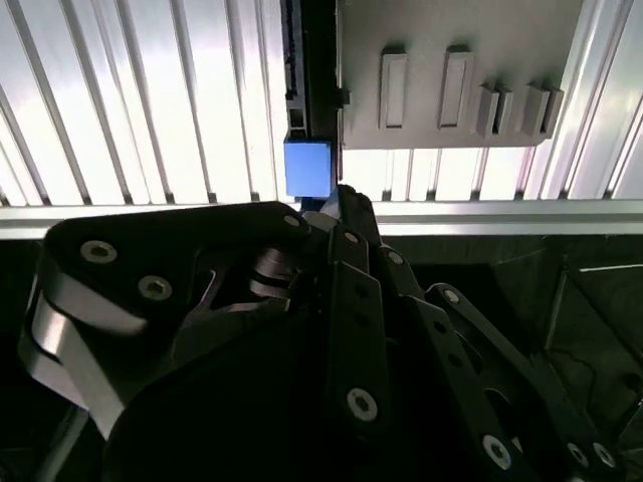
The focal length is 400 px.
### Determine whether the disk is narrower than 2 in. Write 1 for yes and 0 for no.
1

### From this vantage point, how far off is the disk? Tell me briefly.
Close to 7.0 in.

